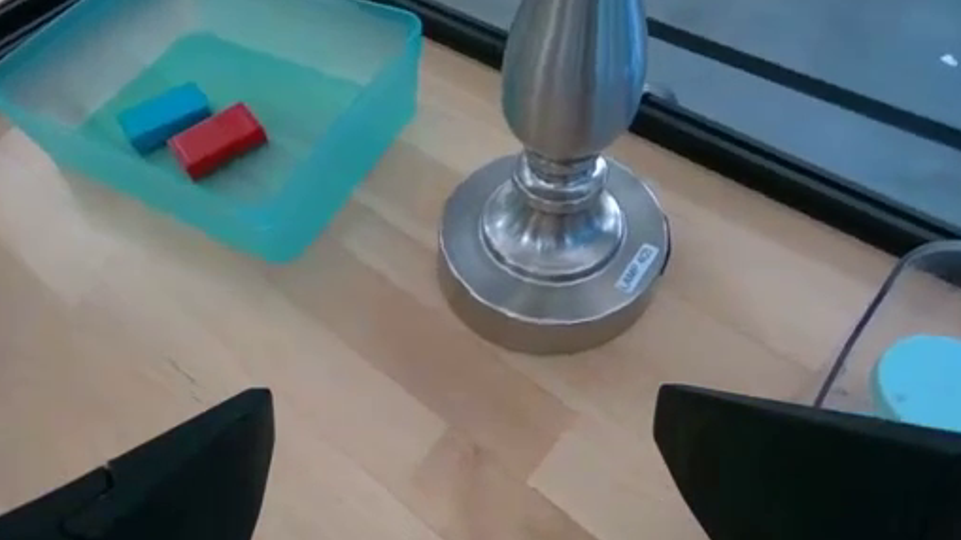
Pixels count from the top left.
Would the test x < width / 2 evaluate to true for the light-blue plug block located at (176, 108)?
Yes.

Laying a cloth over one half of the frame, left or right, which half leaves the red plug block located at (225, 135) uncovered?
Right.

